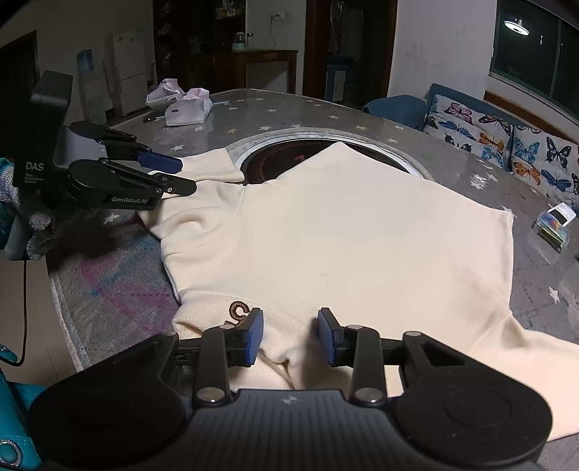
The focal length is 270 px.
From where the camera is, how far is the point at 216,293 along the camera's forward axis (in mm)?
171

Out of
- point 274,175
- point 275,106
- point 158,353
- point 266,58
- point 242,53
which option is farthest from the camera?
point 266,58

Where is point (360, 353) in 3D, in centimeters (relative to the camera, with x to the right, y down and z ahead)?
(2.2, 3.1, 7.7)

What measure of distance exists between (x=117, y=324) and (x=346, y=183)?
278 millimetres

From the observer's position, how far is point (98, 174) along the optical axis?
17.0cm

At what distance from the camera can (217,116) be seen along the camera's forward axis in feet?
1.712

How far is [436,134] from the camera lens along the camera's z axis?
4.527 ft

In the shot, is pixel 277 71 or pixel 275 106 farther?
pixel 277 71

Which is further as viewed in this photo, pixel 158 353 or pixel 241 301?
pixel 241 301

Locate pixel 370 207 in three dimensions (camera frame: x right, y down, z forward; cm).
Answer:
(8.5, -4.6, 27.3)

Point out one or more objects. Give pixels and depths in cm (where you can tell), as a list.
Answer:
- cream sweatshirt (344, 232): 24.1 cm
- small box (554, 226)

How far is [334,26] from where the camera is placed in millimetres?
2741

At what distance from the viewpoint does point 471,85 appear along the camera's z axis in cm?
134.7

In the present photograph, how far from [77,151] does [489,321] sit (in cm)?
35.4

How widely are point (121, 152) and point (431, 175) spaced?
406 millimetres

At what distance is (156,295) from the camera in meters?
0.188

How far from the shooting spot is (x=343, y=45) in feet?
9.898

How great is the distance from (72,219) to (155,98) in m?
0.422
